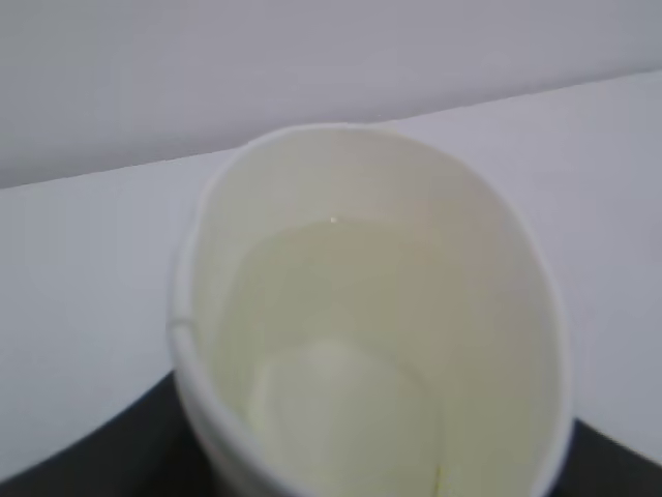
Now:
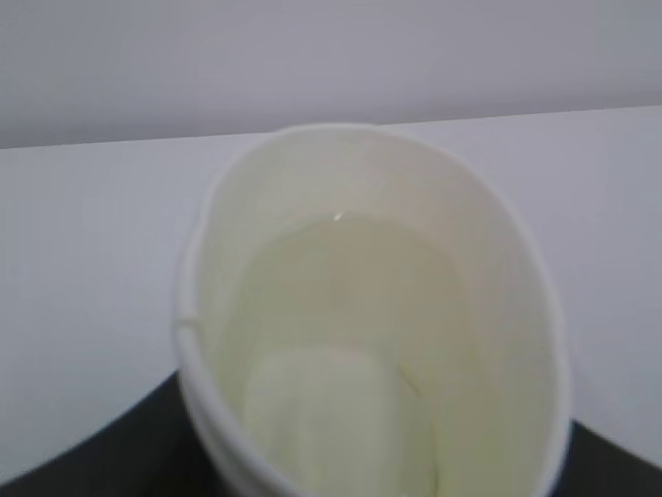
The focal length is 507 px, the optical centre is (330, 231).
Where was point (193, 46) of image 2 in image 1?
out of view
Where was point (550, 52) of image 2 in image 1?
[352, 74]
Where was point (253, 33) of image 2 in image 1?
[43, 76]
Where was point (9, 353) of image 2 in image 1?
out of view
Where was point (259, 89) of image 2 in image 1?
[61, 133]
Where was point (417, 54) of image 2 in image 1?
[227, 85]
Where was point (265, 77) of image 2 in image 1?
[66, 120]
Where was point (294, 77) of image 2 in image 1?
[99, 117]
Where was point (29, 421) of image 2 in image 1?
out of view
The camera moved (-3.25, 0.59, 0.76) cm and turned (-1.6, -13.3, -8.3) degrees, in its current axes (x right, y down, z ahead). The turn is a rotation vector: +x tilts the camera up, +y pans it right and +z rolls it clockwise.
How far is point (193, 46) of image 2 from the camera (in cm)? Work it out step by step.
Same point in image 1: out of view, so can't triangulate
Estimated depth ≈ 32.9 cm
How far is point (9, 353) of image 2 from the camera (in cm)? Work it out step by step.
Same point in image 1: out of view, so can't triangulate
Estimated depth ≈ 19.0 cm
